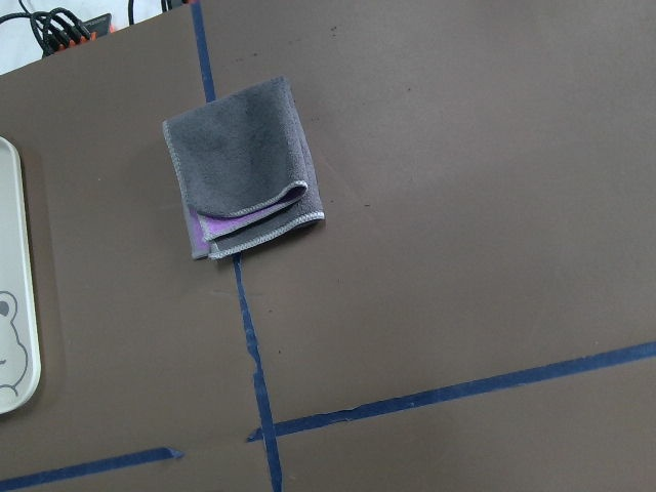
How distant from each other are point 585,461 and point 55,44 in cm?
67.1

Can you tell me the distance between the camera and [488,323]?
0.35m

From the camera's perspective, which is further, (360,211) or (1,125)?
(1,125)

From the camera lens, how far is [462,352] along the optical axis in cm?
35.1

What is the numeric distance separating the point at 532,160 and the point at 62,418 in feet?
1.46

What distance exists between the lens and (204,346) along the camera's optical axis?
39.4 cm

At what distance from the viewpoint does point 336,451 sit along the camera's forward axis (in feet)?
1.17

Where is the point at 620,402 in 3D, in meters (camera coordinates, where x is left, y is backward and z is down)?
(-0.200, -0.324, 0.108)

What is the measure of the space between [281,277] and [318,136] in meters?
0.12

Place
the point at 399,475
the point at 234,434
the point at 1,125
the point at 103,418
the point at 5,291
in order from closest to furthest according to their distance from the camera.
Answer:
the point at 399,475
the point at 234,434
the point at 103,418
the point at 5,291
the point at 1,125

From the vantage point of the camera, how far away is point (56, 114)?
1.541ft

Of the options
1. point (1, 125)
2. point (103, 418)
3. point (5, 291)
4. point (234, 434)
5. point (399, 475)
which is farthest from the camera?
point (1, 125)

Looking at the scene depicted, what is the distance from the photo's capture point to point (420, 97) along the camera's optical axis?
0.39m

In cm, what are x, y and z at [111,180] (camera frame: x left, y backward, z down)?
(20.4, -44.3, -5.9)

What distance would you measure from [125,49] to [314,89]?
0.20m

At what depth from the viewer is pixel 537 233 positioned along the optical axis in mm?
356

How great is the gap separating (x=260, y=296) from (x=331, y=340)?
0.07 meters

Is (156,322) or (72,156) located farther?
(72,156)

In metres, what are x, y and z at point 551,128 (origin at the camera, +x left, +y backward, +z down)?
(-0.173, -0.367, -0.090)

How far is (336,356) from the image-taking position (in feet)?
1.21

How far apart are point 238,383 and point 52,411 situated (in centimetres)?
17.3

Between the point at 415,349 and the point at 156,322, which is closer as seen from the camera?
the point at 415,349

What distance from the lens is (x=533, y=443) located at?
330 mm
